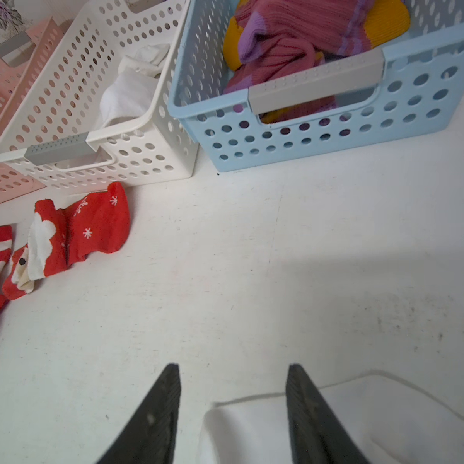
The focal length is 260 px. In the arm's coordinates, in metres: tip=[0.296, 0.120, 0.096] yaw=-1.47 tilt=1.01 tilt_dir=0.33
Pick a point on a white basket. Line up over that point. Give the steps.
White basket: at (149, 150)
Going straight down, the gripper lands at: (277, 381)
Offset right in the image ≈ -0.090 m
Offset up in the image ≈ 0.170 m
Image right, in the arm's axes = (cos(yaw), sin(yaw)) = (cos(-1.47), sin(-1.47)) = (0.101, -0.995)
Image up, in the arm's axes = (-sin(yaw), cos(yaw)) = (0.995, 0.101)
Move = offset right × image right + offset up × image up = -0.090 × (0.101, -0.995) + 0.170 × (0.995, 0.101) = (0.160, 0.107) m
Target = tip + move = (0.296, 0.120) + (0.160, 0.107) = (0.456, 0.227) m
Length of the move = √(0.160² + 0.107²) = 0.192 m
Already lined up (within 0.02 m)? 0.192 ≥ 0.02, so no
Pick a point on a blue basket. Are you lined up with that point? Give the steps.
Blue basket: at (430, 62)
Going straight down, the gripper lands at: (277, 381)
Offset right in the image ≈ 0.117 m
Offset up in the image ≈ 0.153 m
Image right, in the arm's axes = (cos(yaw), sin(yaw)) = (cos(-1.47), sin(-1.47)) = (0.101, -0.995)
Image up, in the arm's axes = (-sin(yaw), cos(yaw)) = (0.995, 0.101)
Move = offset right × image right + offset up × image up = 0.117 × (0.101, -0.995) + 0.153 × (0.995, 0.101) = (0.164, -0.101) m
Target = tip + move = (0.296, 0.120) + (0.164, -0.101) = (0.460, 0.019) m
Length of the move = √(0.164² + (-0.101)²) = 0.193 m
Lined up (within 0.02 m)? 0.193 ≥ 0.02, so no
